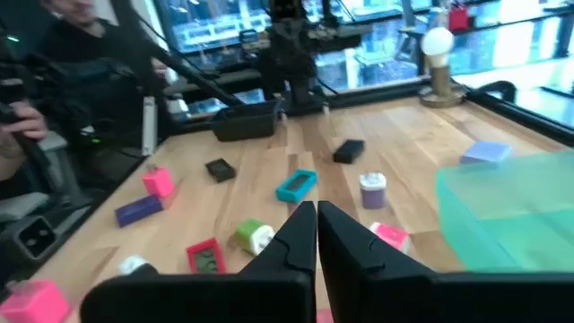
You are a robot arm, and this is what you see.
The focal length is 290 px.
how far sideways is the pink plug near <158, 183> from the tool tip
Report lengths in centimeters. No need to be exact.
Should be 23 centimeters left.

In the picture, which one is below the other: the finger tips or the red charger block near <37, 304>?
The red charger block near <37, 304> appears below the finger tips in the picture.

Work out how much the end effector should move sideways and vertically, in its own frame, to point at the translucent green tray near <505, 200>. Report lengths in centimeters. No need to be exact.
In gripper coordinates, pointing the fingers straight at the translucent green tray near <505, 200> calls for a shift of 21 centimeters right and 9 centimeters down.

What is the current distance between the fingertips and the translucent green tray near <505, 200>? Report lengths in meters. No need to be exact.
It measures 0.29 meters.

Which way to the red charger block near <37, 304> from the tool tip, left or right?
Left, judging by the image.

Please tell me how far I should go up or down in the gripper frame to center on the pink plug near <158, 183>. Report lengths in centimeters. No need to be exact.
The gripper's vertical error to the pink plug near <158, 183>, expressed in its own frame, is 14 centimeters down.

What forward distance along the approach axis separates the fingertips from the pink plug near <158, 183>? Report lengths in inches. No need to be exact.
I'd say 13 inches.

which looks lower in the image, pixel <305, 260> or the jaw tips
Pixel <305, 260> is lower in the image.

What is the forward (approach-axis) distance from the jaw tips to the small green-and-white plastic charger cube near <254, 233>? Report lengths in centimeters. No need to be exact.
That'd be 17 centimeters.

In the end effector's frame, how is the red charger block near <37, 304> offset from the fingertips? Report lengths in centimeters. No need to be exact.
The hand-frame displacement from the fingertips to the red charger block near <37, 304> is 25 centimeters left, 16 centimeters down and 11 centimeters forward.

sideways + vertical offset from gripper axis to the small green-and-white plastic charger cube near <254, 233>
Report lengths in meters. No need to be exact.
Move the gripper 0.05 meters left and 0.13 meters down.

